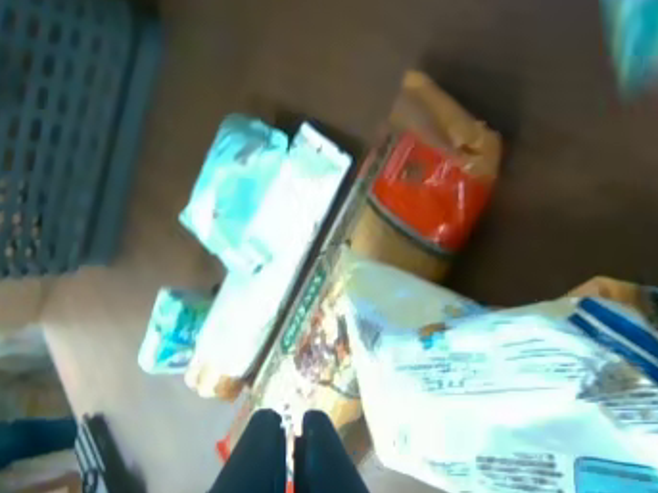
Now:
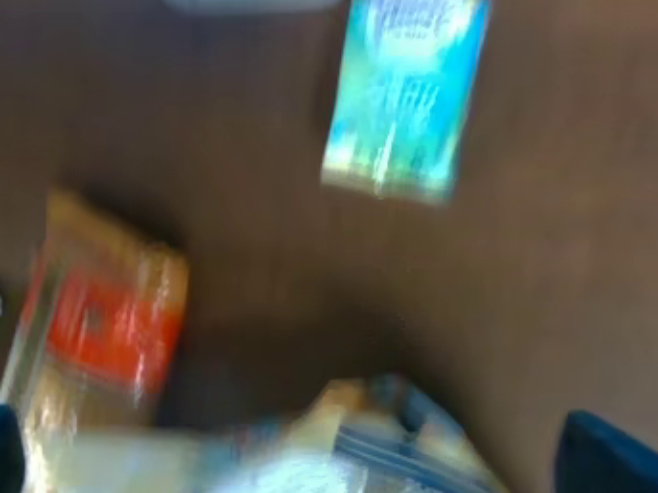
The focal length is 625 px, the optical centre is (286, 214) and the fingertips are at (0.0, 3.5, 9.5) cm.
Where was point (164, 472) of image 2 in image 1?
[423, 301]
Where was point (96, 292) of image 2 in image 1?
[418, 151]
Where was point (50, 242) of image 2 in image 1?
[396, 108]
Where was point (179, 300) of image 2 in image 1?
[489, 173]
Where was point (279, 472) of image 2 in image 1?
[520, 327]
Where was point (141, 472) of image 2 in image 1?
[406, 299]
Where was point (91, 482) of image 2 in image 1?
[367, 293]
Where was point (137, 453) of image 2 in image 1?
[408, 286]
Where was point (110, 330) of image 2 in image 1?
[421, 184]
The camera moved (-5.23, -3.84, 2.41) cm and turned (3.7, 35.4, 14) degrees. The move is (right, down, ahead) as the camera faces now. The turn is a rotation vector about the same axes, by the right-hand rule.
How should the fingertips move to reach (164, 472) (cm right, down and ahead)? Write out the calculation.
Same point in image 1: (423, 301)
Lens distortion: small
Corrected for the turn = (423, 301) rotated by (-3.7, -35.4, -14) degrees = (48, 361)
Disparity in x = 48 - 164 = -116 px
Pixels from centre = 48 - 286 = -238 px
Depth = (focal length * move right - pixels from centre * move ahead) / disparity = (625 * (-5.23) - (-238) * 2.41) / (-116) = (-3268.75 - (-573.58)) / (-116) = -2695.17 / (-116) = 23.2 cm
Right of the camera = (x - centre x) * depth / focal length = (164 - 286) * 23.2 / 625 = -4.5 cm
Down from the camera = (y - centre y) * depth / focal length = (472 - 214) * 23.2 / 625 = 9.6 cm
From the fingertips = (right, down, depth) - fingertips = (-4.5, 9.6, 23.2) - (0.0, 3.5, 9.5) = (-4.5, 6.1, 13.7) cm
Would the fingertips close on that exact spot? no
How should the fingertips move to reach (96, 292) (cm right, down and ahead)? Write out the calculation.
Same point in image 1: (418, 151)
Lens distortion: small
Corrected for the turn = (418, 151) rotated by (-3.7, -35.4, -14) degrees = (3, 208)
Disparity in x = 3 - 96 = -93 px
Pixels from centre = 3 - 286 = -283 px
Depth = (focal length * move right - pixels from centre * move ahead) / disparity = (625 * (-5.23) - (-283) * 2.41) / (-93) = (-3268.75 - (-682.03)) / (-93) = -2586.72 / (-93) = 27.8 cm
Right of the camera = (x - centre x) * depth / focal length = (96 - 286) * 27.8 / 625 = -8.5 cm
Down from the camera = (y - centre y) * depth / focal length = (292 - 214) * 27.8 / 625 = 3.5 cm
From the fingertips = (right, down, depth) - fingertips = (-8.5, 3.5, 27.8) - (0.0, 3.5, 9.5) = (-8.5, 0.0, 18.3) cm
Would the fingertips close on that exact spot? no
